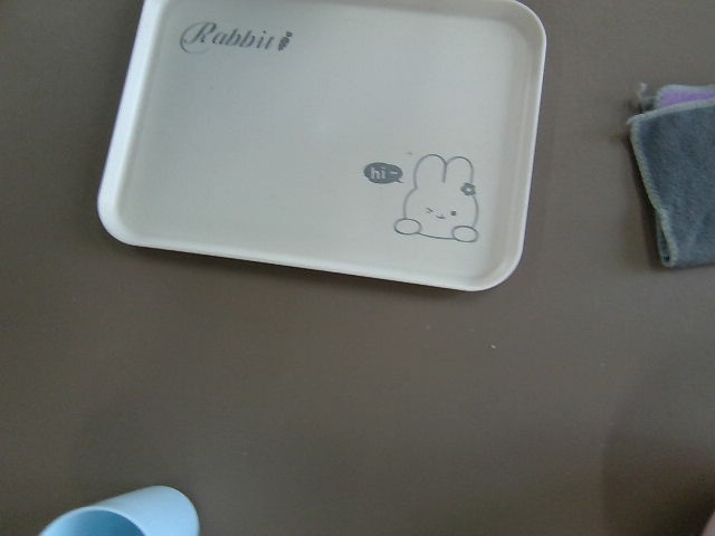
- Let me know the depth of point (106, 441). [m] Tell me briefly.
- Seen from the camera, point (106, 441) lies at a depth of 0.363 m.
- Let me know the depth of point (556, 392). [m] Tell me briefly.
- Seen from the camera, point (556, 392) lies at a depth of 0.353 m.
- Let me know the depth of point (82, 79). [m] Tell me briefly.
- Seen from the camera, point (82, 79) lies at a depth of 0.405 m.
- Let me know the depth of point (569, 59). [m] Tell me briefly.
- Seen from the camera, point (569, 59) lies at a depth of 0.387 m.
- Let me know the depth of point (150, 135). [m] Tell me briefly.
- Seen from the camera, point (150, 135) lies at a depth of 0.394 m.
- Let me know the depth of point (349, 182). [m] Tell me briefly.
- Seen from the camera, point (349, 182) lies at a depth of 0.380 m.
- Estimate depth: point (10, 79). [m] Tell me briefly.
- The distance between the lens and point (10, 79) is 0.408 m.
